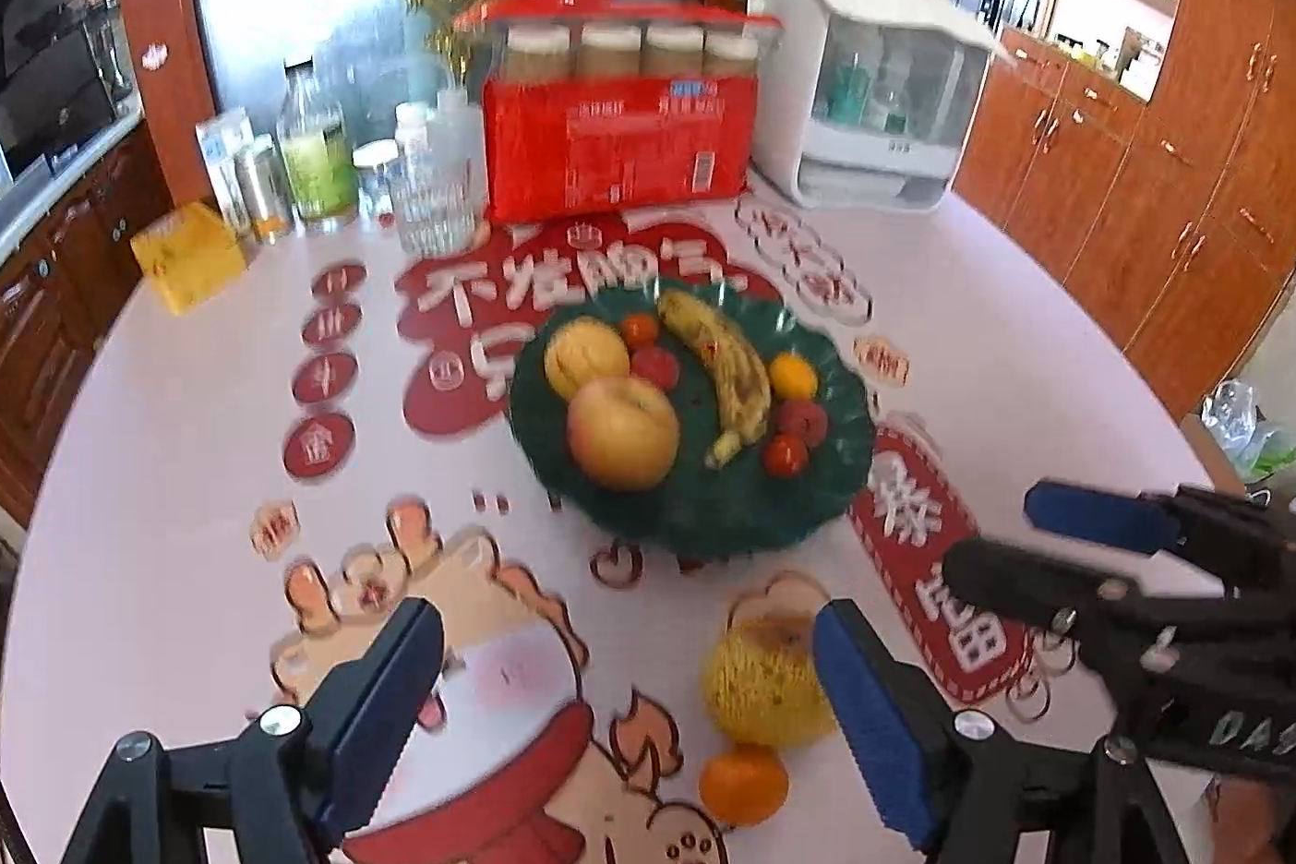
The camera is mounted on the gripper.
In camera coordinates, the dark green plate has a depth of 32.5 centimeters.
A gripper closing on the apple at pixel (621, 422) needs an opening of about 6.1 centimeters.
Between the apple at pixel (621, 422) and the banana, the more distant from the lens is the banana.
